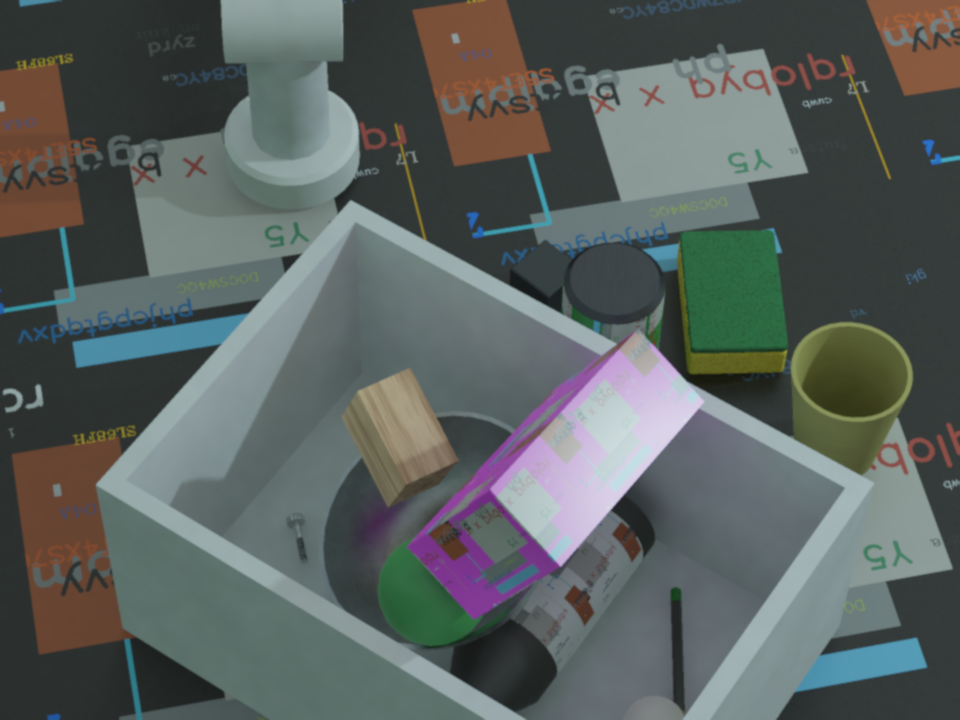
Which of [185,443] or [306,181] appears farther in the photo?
[306,181]

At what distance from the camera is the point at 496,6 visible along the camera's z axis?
205.0 cm

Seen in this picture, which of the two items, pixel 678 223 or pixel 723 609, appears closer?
pixel 723 609

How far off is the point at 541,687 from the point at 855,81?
58.7 cm

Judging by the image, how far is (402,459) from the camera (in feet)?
5.37

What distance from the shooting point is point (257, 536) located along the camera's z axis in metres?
1.77

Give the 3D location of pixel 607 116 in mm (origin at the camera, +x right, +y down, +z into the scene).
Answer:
(94, -179, 1989)

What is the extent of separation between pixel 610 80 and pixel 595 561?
1.506 ft

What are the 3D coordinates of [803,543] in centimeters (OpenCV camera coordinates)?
(20.0, 11.3, 167.3)

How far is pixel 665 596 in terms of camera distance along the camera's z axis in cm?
175.0

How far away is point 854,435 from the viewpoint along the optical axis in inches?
68.68

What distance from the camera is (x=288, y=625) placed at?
1577 millimetres

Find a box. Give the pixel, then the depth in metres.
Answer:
(556, 476), 1.521 metres

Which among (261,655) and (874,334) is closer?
(261,655)

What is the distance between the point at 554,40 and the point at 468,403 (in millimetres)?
365

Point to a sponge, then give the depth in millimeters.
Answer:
(731,302), 1853 millimeters

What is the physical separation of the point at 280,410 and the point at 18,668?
23.4 cm

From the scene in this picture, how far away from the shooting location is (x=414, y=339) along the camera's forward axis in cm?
177.4

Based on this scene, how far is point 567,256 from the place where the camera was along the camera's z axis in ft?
6.13
